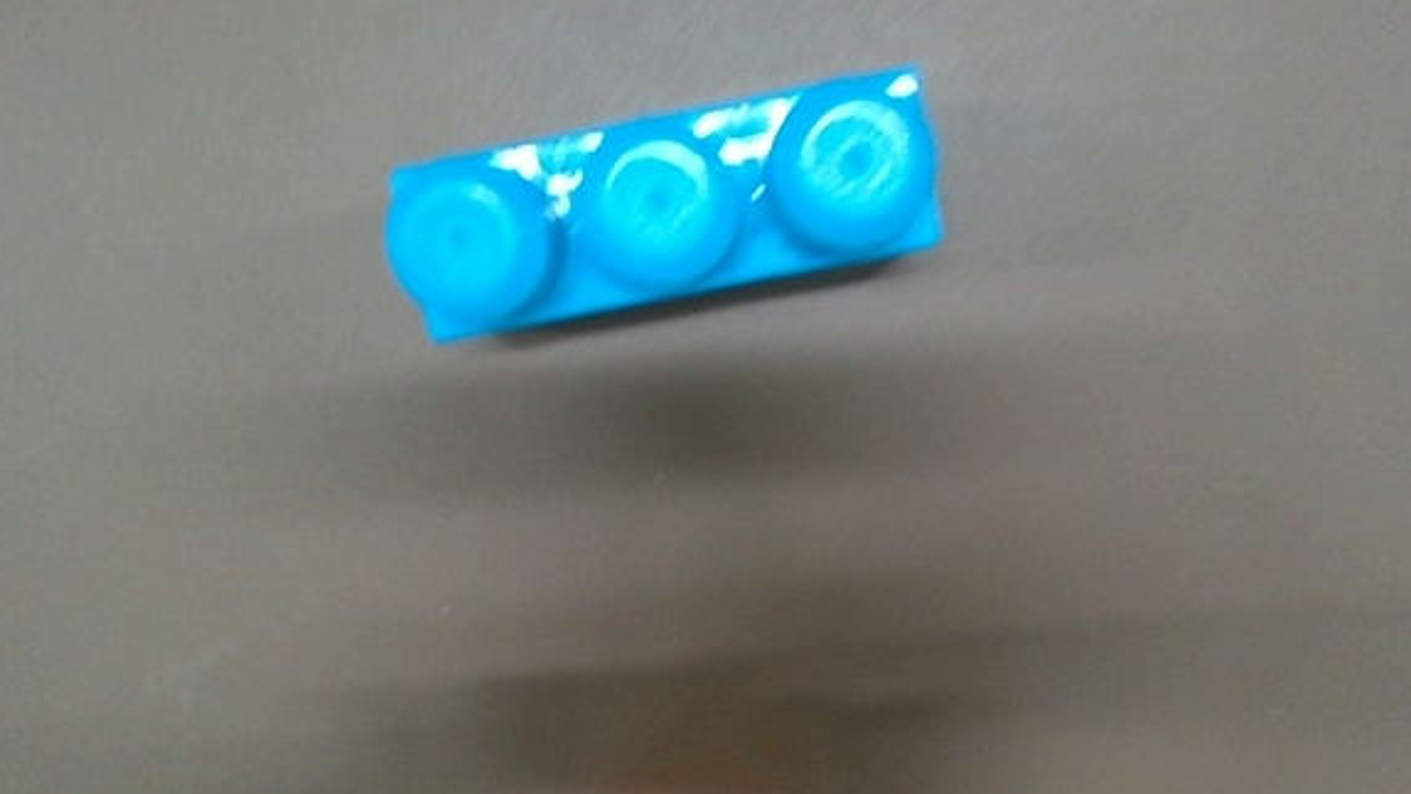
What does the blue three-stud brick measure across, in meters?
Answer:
0.029 m
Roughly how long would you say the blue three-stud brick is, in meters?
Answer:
0.090 m
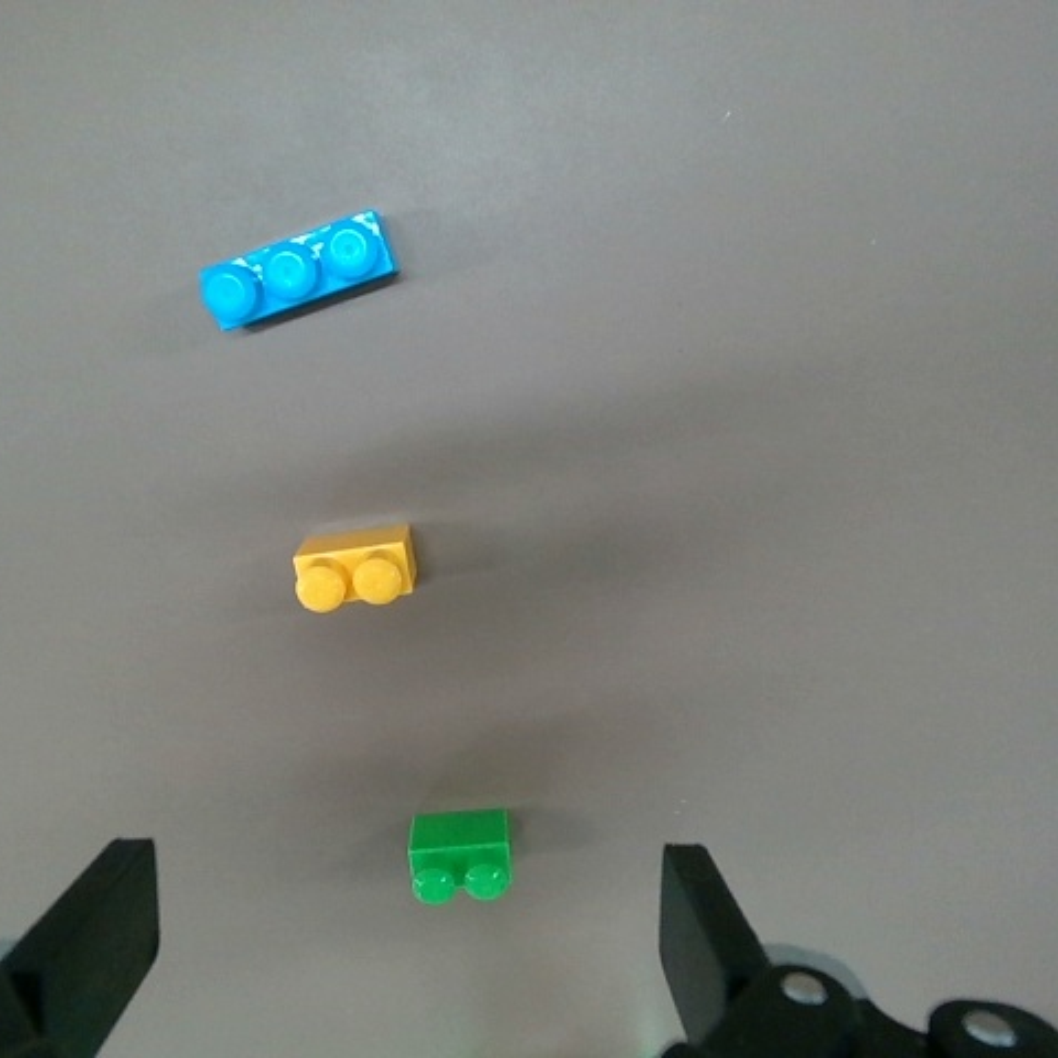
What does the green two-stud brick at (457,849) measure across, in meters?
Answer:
0.063 m
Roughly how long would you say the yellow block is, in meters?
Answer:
0.063 m
